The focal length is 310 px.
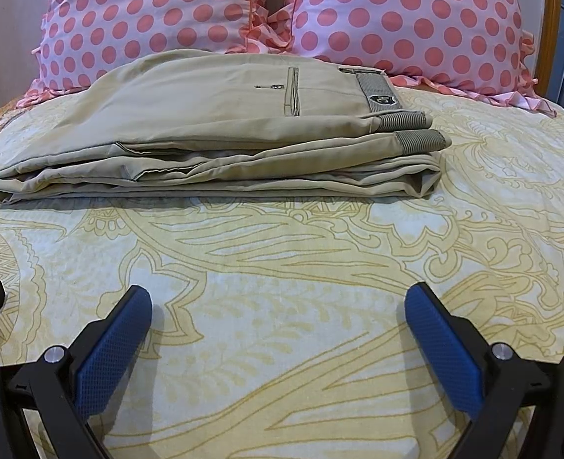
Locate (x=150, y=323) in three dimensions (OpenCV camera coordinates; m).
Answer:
(-0.050, 0.037, 0.106)

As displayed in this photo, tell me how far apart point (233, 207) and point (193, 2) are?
365 mm

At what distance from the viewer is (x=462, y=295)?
10.8 centimetres

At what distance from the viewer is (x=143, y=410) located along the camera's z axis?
0.266 ft

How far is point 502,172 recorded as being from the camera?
185mm

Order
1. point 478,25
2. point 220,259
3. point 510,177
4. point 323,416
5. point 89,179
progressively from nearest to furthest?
point 323,416 → point 220,259 → point 89,179 → point 510,177 → point 478,25

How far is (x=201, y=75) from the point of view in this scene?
26.1 cm

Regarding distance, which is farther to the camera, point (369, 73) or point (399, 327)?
point (369, 73)

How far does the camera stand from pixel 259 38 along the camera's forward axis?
374mm

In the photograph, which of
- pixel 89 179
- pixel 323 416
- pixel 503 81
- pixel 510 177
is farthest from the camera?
pixel 503 81

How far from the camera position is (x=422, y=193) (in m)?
0.161

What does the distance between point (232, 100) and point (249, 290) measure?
0.151 metres

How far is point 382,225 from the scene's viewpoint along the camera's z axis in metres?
0.146

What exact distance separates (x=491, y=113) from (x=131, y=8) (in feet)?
1.710

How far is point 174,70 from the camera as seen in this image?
27.6cm

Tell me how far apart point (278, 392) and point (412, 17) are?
42.2 cm

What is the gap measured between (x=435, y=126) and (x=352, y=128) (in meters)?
0.133

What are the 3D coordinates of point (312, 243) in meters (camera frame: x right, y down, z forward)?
(0.014, 0.007, 0.140)

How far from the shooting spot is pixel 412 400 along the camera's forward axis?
8.2cm

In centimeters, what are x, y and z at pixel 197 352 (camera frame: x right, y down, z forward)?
(-3.0, 4.4, 10.0)

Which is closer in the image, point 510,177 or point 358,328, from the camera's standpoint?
point 358,328

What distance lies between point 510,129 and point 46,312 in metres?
0.417

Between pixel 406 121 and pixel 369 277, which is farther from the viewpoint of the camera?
pixel 406 121
